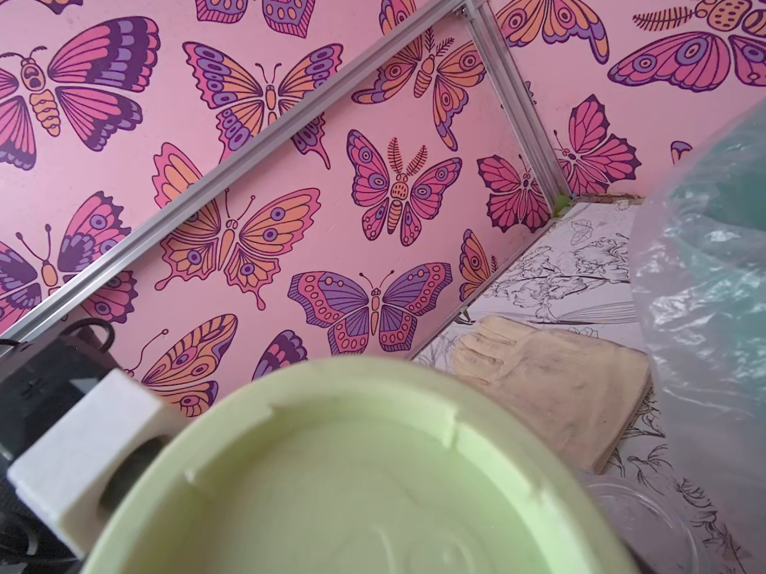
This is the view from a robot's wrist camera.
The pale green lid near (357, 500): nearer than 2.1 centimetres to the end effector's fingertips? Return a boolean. false
